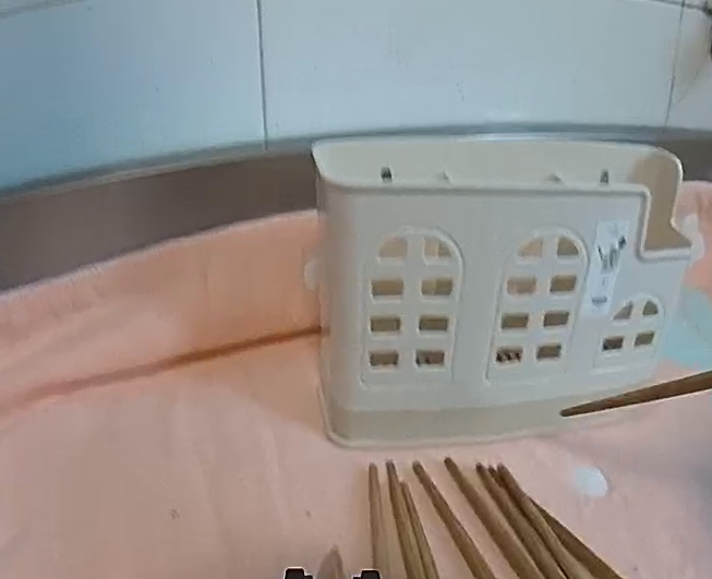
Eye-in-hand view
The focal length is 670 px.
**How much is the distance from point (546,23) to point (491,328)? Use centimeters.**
I get 25 centimeters.

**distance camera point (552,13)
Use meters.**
Its depth is about 0.43 meters.

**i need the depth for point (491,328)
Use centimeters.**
Its depth is about 31 centimeters.

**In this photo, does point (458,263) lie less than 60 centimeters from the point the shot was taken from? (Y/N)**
Y

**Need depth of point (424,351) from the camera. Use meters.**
Roughly 0.31 meters from the viewpoint.

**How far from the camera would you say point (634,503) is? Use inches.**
It's about 12 inches away.

